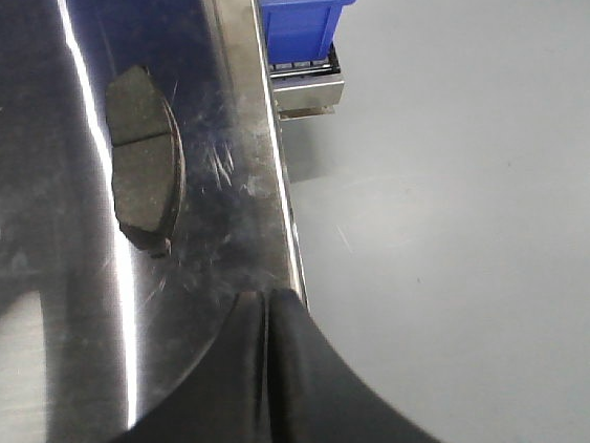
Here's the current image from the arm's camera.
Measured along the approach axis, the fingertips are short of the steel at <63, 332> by 0.115 metres.
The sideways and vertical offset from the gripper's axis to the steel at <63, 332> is 0.098 metres left and 0.080 metres down.
